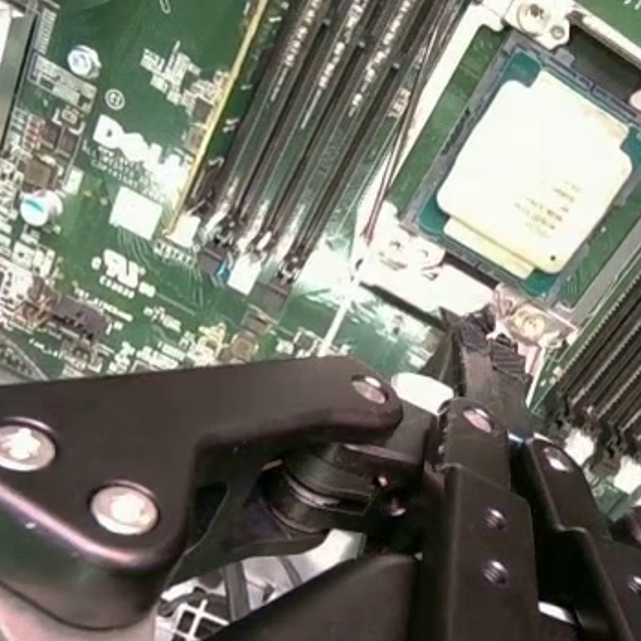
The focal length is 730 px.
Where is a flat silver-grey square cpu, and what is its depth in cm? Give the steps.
Location: (542, 175)
Endpoints: (469, 134), (602, 220)
Apparent size = sqrt((602 - 469)^2 + (220 - 134)^2) = 158 px
Physical size ≈ 4.3 cm
Distance = focal length * physical size / apparent size = 730 * 4.3 / 158 = 19.9 cm
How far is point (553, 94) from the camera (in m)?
0.187
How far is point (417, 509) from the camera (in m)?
0.110
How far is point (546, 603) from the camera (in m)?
0.104
